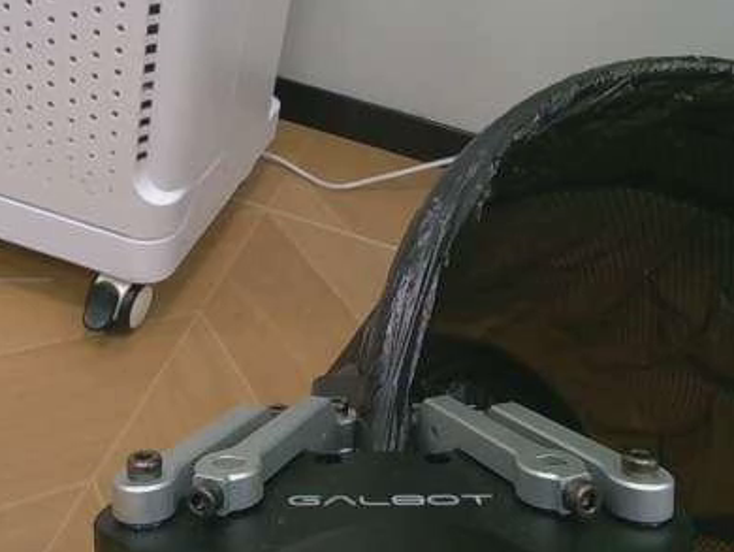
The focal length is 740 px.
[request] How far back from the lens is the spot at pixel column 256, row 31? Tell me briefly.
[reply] I'd estimate 0.633 metres.
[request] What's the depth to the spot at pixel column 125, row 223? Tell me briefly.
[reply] That's 0.569 metres.
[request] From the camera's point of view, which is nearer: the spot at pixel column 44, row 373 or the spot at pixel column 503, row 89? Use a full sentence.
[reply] The closer one is the spot at pixel column 44, row 373.
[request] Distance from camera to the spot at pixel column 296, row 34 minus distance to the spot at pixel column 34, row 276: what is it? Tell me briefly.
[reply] My estimate is 0.302 metres.
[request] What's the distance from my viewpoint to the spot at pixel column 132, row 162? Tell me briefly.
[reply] Looks like 0.537 metres.
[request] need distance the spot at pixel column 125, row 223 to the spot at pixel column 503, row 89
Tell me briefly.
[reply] Close to 0.566 metres.
